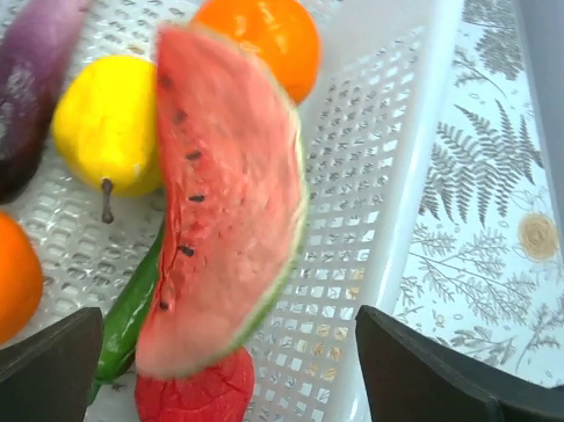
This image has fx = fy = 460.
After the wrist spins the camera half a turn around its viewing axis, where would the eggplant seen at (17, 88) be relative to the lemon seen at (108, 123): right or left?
right
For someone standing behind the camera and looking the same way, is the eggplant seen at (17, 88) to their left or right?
left
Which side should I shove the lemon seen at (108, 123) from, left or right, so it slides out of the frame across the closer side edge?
right
